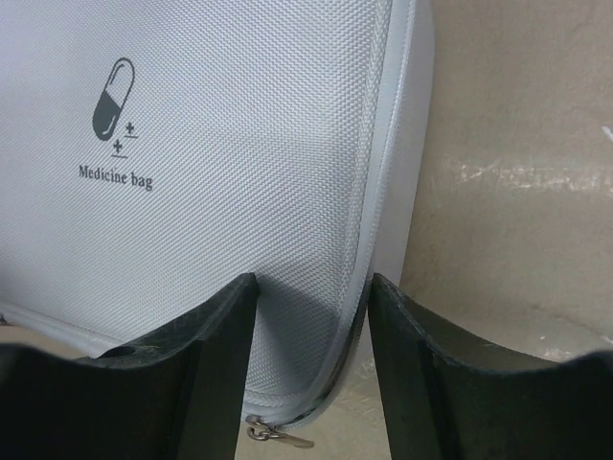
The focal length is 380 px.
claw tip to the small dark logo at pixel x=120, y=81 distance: 12.1 cm.
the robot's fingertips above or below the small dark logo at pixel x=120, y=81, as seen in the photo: Below.
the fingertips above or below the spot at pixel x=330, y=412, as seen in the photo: Above.
